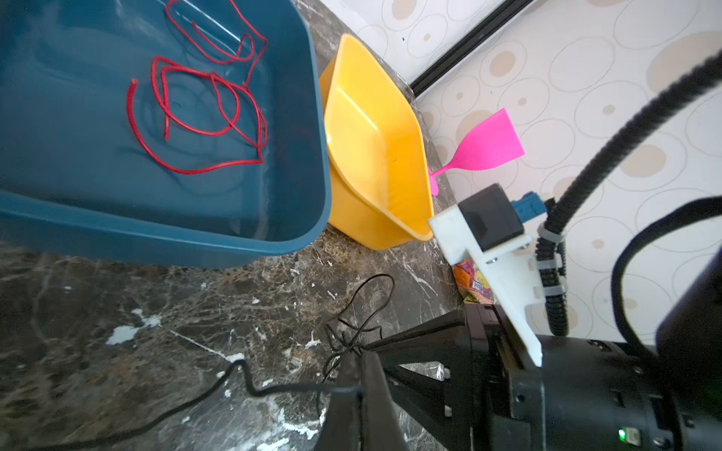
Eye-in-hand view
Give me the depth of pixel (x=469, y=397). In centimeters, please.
approximately 13.7 cm
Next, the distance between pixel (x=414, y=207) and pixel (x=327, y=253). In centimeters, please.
approximately 12.8 cm
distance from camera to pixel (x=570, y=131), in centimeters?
approximately 53.6 cm
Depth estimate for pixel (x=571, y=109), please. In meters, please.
approximately 0.536 m
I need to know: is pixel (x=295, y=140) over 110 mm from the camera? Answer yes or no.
yes
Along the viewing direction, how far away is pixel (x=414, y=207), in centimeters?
approximately 30.8 cm
